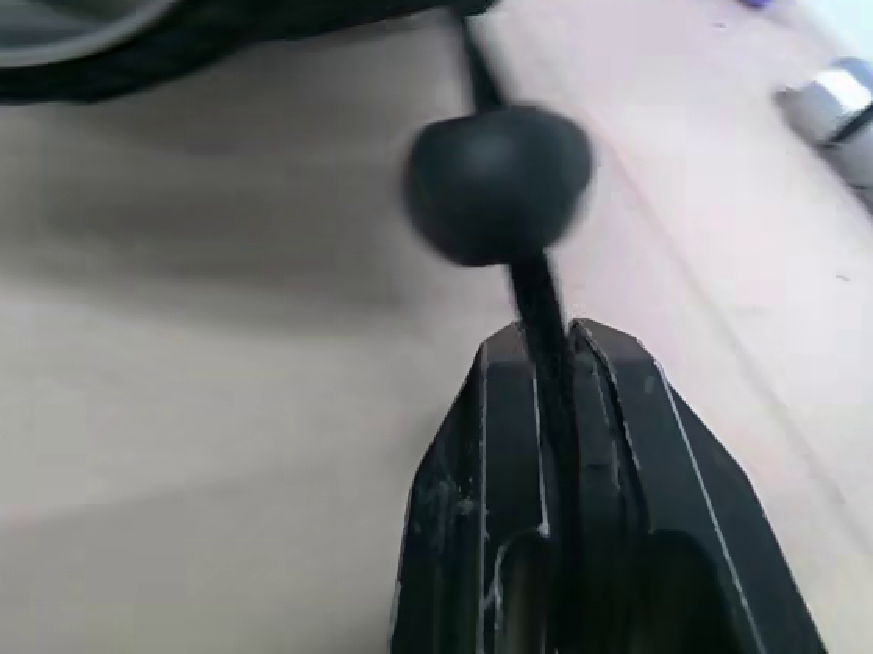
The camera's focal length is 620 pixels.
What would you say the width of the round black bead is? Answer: around 2.5 cm
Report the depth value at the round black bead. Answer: around 7.5 cm
